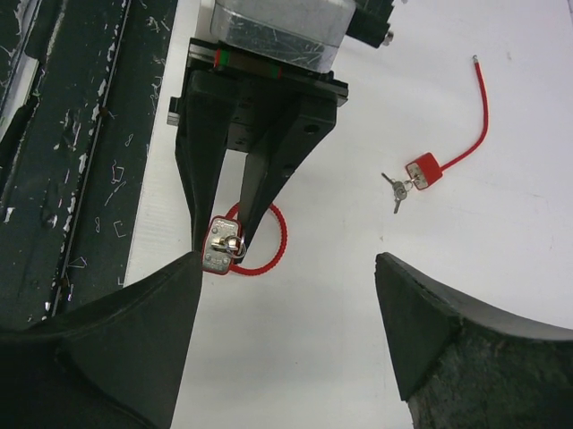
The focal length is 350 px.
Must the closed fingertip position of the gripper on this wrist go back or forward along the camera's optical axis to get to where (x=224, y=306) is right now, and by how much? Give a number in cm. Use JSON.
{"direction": "forward", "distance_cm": 13.9}

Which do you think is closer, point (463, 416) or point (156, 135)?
point (463, 416)

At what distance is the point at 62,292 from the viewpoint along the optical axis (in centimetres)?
26.1

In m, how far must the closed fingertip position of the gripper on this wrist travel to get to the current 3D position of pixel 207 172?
0.07

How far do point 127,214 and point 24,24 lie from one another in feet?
0.56

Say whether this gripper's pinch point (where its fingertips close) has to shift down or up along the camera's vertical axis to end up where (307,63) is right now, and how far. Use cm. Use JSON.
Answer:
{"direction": "up", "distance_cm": 7.1}

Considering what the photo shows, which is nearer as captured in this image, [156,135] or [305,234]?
[156,135]

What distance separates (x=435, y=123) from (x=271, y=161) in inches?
13.17

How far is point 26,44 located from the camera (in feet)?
0.90

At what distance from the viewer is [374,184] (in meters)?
0.38

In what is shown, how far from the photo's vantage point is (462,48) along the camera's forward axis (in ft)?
1.67

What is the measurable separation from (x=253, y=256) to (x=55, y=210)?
0.511 ft

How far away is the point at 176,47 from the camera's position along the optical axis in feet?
1.08

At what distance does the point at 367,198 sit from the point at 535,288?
266 millimetres

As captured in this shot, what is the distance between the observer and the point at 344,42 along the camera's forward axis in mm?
417

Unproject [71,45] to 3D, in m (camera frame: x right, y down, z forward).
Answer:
(-0.183, -0.146, 0.291)

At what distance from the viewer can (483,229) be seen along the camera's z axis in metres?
0.43

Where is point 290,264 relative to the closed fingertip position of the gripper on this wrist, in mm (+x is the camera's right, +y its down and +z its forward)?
(1, 23, 171)

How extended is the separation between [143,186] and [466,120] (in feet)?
1.36

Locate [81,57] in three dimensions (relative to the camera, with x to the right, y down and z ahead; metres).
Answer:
(-0.175, -0.136, 0.291)

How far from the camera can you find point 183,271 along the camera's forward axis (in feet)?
0.40

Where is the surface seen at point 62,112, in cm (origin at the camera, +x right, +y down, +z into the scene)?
(-18.1, -8.5, 27.5)

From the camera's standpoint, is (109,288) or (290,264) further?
(290,264)

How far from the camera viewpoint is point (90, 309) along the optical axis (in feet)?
0.28

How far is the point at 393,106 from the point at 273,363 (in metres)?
0.32

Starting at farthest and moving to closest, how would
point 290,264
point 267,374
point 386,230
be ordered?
point 386,230
point 290,264
point 267,374

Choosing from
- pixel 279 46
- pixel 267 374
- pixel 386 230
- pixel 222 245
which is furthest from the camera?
pixel 386 230
